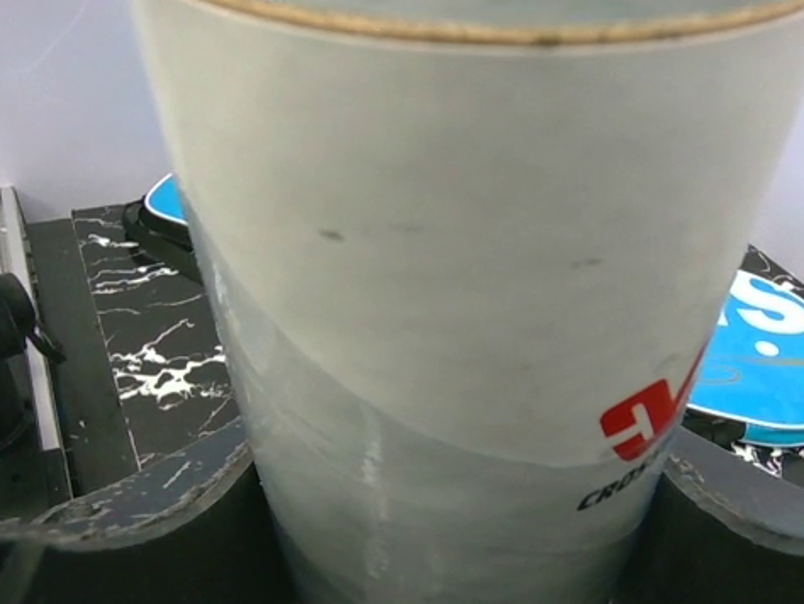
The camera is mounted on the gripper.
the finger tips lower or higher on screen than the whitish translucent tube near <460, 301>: lower
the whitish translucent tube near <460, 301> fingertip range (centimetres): 10
